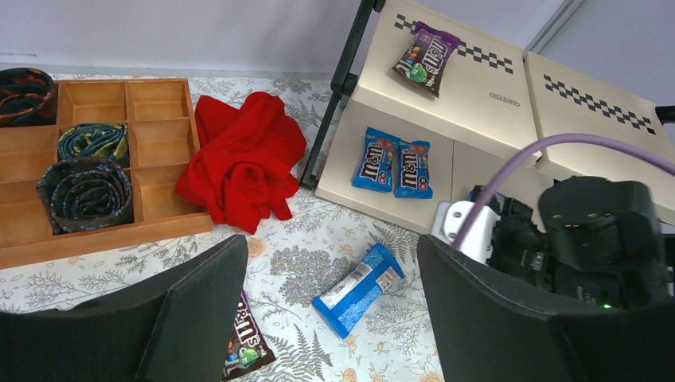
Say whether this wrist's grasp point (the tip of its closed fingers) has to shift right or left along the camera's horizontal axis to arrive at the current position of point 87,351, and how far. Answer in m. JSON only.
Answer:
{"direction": "left", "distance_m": 0.037}

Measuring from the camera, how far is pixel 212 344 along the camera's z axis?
0.105m

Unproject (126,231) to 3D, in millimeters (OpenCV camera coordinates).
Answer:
(-258, 44, 412)

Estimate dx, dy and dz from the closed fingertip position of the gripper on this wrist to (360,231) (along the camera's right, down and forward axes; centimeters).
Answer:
(3.6, 4.1, 39.8)

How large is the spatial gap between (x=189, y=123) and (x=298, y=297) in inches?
12.09

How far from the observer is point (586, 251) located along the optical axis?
259mm

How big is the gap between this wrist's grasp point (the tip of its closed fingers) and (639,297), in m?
0.256

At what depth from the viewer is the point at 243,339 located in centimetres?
40.3

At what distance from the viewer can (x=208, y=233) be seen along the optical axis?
18.89 inches

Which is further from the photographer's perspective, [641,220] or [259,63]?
[259,63]

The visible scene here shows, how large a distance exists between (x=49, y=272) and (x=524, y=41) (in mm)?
1033

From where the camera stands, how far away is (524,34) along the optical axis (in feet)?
2.695

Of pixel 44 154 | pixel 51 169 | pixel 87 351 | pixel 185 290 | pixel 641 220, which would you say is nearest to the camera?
pixel 87 351

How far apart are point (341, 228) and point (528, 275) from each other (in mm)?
283

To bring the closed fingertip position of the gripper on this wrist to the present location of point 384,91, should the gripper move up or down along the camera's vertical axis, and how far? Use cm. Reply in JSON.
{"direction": "up", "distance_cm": 13.3}

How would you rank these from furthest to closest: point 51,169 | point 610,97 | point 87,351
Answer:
point 610,97, point 51,169, point 87,351

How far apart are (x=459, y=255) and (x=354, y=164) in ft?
1.563

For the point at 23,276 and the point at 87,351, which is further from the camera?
the point at 23,276

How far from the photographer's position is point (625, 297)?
10.31 inches

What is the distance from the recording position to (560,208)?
26.2 centimetres

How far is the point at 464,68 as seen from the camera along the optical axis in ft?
1.502

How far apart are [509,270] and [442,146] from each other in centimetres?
37.4

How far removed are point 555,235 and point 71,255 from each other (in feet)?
1.713

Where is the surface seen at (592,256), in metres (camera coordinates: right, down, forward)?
(0.194, 0.047, 0.259)

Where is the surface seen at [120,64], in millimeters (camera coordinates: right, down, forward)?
(-391, -232, 605)

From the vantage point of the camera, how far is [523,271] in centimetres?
32.3

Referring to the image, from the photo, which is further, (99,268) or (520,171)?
(520,171)
